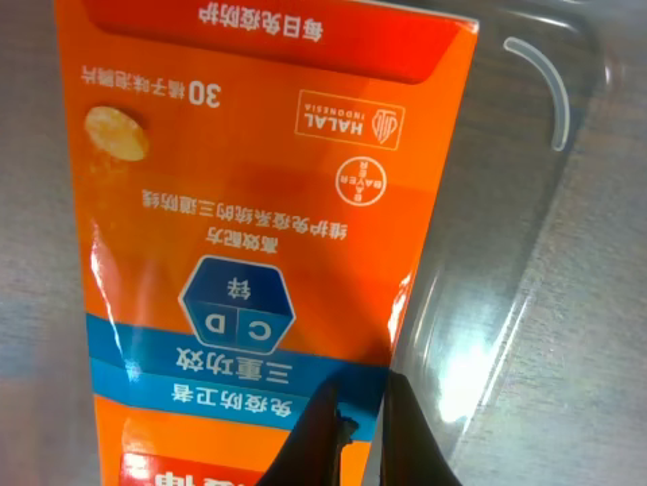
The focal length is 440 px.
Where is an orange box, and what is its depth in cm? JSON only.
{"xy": [262, 112], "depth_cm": 8.0}
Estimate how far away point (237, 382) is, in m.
0.10
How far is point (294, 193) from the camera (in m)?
0.09
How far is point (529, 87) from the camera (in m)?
0.11
